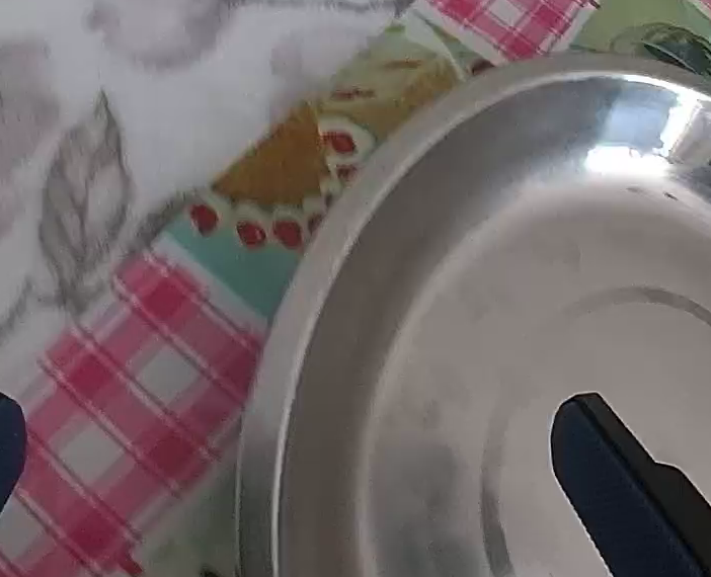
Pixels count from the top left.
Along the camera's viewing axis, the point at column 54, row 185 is 15 cm out.
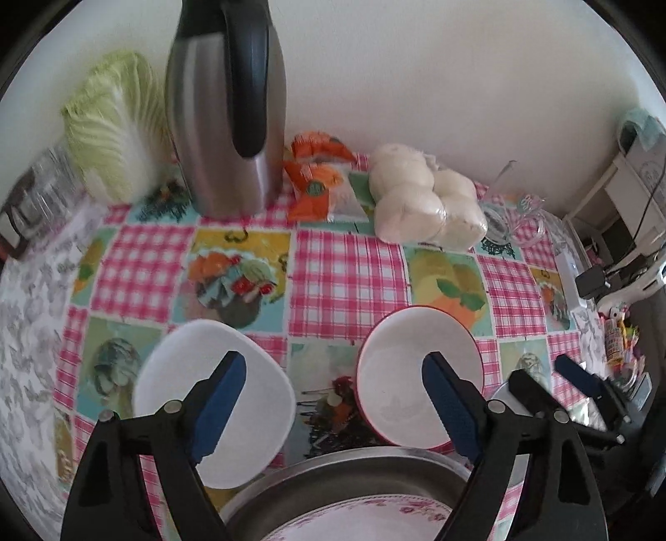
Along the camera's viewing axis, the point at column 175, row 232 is 26 cm out.
